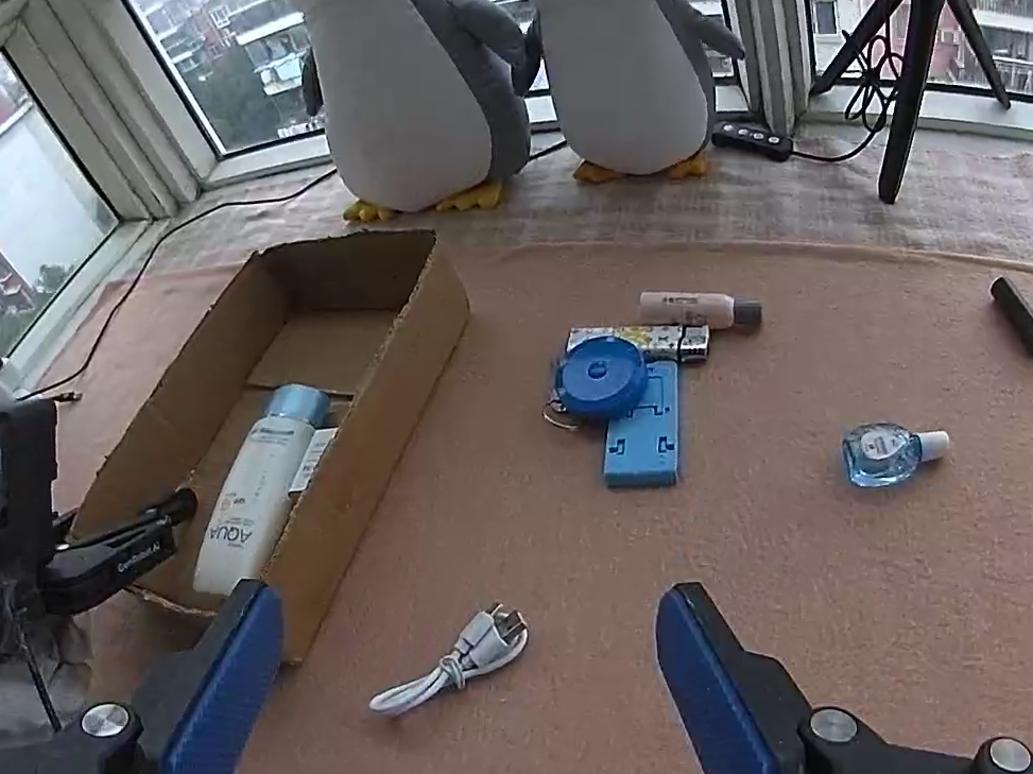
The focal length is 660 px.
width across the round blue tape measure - 1.9 inches
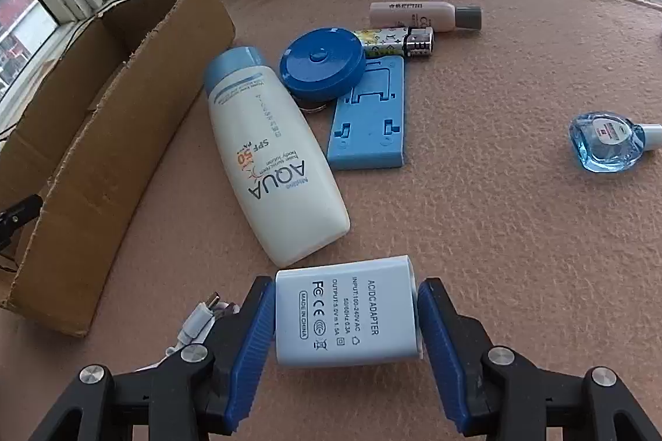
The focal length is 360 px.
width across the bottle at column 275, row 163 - 1.8 inches
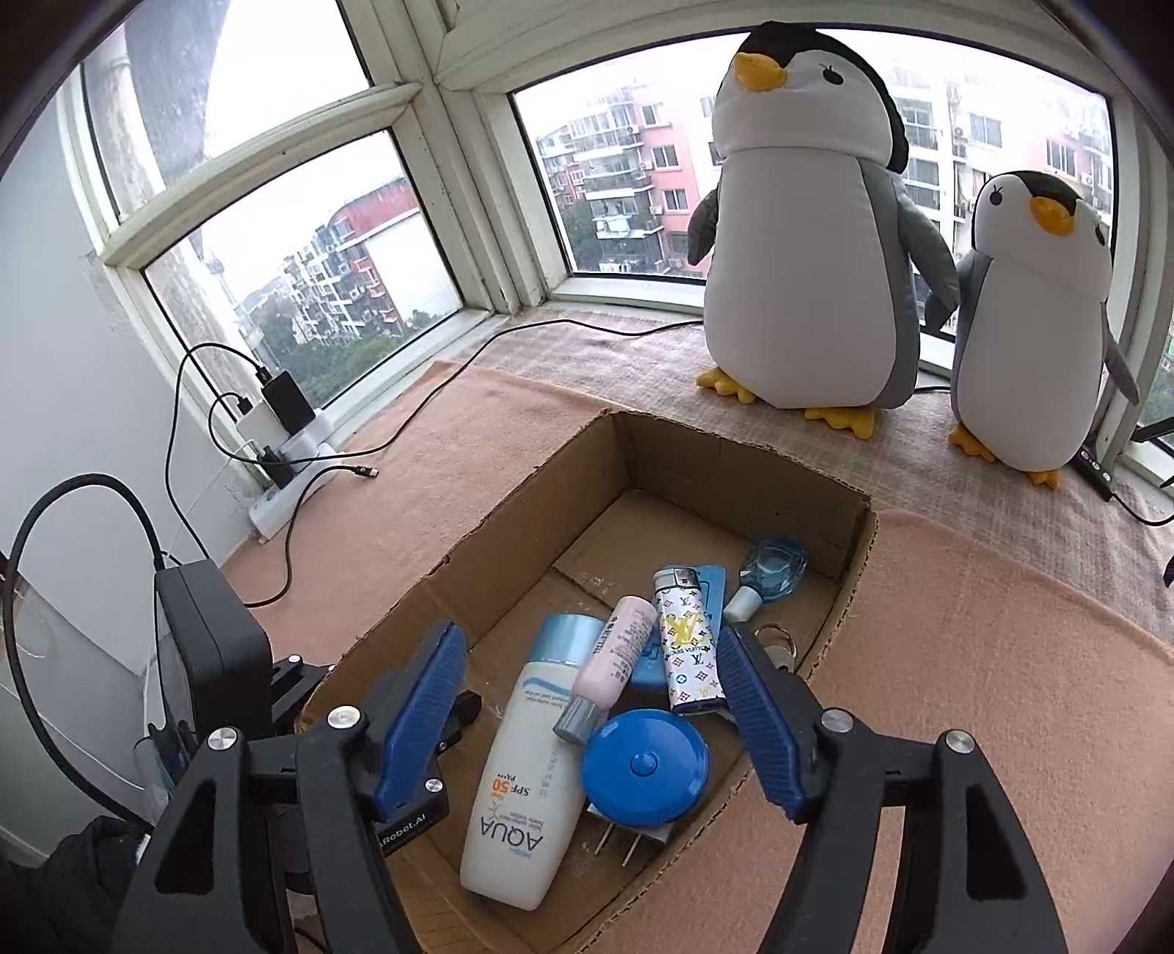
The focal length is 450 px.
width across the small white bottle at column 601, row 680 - 0.8 inches
